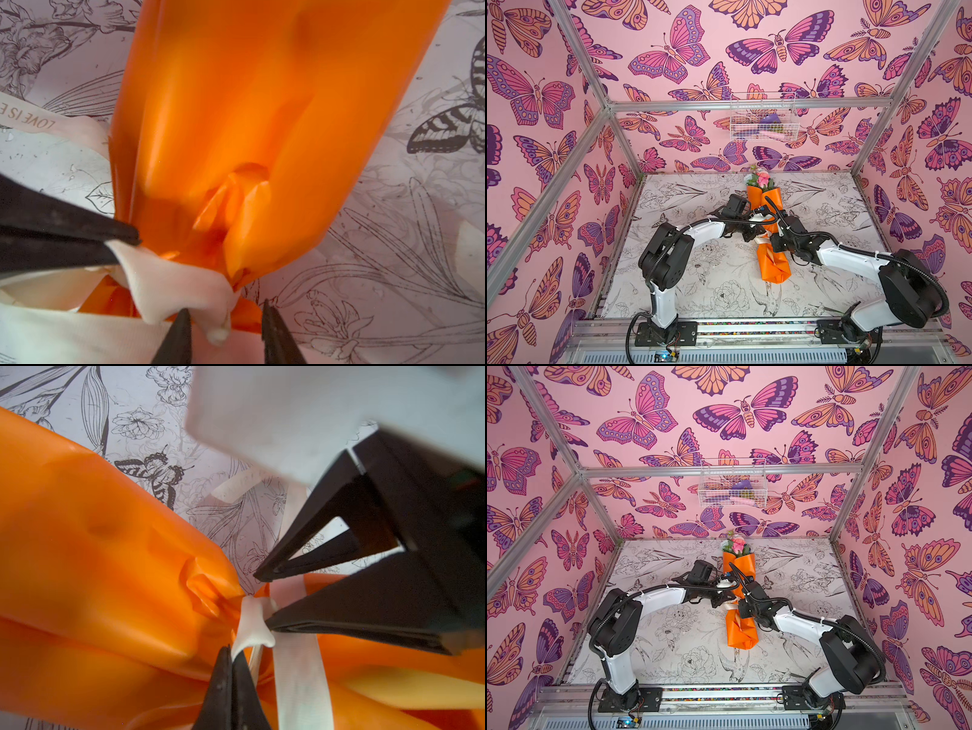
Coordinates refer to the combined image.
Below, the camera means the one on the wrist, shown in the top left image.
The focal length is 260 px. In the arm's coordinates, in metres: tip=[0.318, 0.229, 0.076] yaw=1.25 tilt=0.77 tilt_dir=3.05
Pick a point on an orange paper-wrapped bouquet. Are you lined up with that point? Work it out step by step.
Orange paper-wrapped bouquet: pixel (263, 91)
Spot straight below the gripper: (226, 321)
Error right in the picture ≈ 0.019 m
Error up in the picture ≈ 0.075 m
Picture right, in the arm's axes = (cos(yaw), sin(yaw)) = (cos(1.25), sin(1.25)) = (0.315, 0.949)
Picture up, in the arm's axes = (-sin(yaw), cos(yaw)) = (-0.949, 0.315)
Move = error right × picture right + error up × picture up = 0.019 × (0.315, 0.949) + 0.075 × (-0.949, 0.315) = (-0.065, 0.042) m
Target = tip + move = (0.318, 0.229) + (-0.065, 0.042) = (0.253, 0.271) m
Distance to move = √((-0.065)² + 0.042²) = 0.077 m
Lined up (within 0.02 m)? 0.077 ≥ 0.02, so no
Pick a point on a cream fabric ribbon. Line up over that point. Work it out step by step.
Cream fabric ribbon: pixel (179, 290)
Spot straight below the gripper: (226, 321)
Error right in the picture ≈ -0.012 m
Error up in the picture ≈ 0.012 m
Picture right, in the arm's axes = (cos(yaw), sin(yaw)) = (cos(1.25), sin(1.25)) = (0.315, 0.949)
Picture up, in the arm's axes = (-sin(yaw), cos(yaw)) = (-0.949, 0.315)
Move = error right × picture right + error up × picture up = -0.012 × (0.315, 0.949) + 0.012 × (-0.949, 0.315) = (-0.015, -0.008) m
Target = tip + move = (0.318, 0.229) + (-0.015, -0.008) = (0.303, 0.221) m
Distance to move = √((-0.015)² + (-0.008)²) = 0.017 m
Lined up before moving (within 0.02 m)? 0.017 < 0.02, so yes
